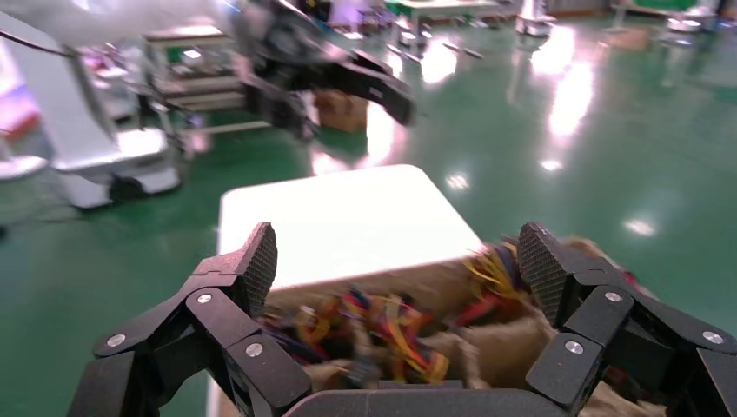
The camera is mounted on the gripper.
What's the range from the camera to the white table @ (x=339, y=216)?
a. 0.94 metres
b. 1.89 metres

a

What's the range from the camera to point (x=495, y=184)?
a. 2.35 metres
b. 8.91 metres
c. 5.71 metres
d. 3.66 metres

a

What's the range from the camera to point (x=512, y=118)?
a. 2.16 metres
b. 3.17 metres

b

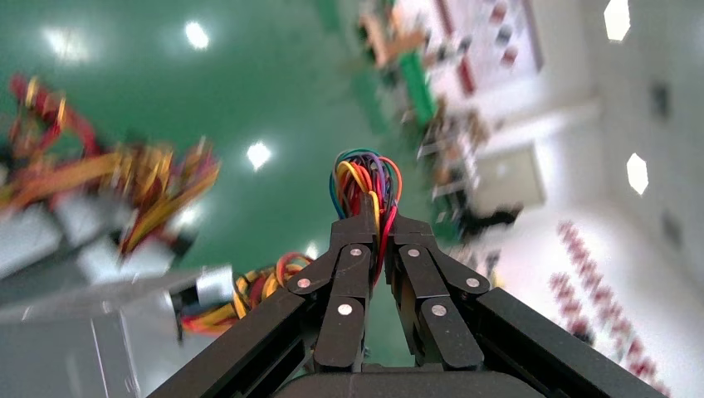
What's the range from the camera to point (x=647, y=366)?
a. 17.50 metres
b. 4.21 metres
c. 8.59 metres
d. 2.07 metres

b

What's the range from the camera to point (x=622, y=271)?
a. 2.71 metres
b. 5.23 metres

b

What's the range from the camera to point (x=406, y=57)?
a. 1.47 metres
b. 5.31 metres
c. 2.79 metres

b

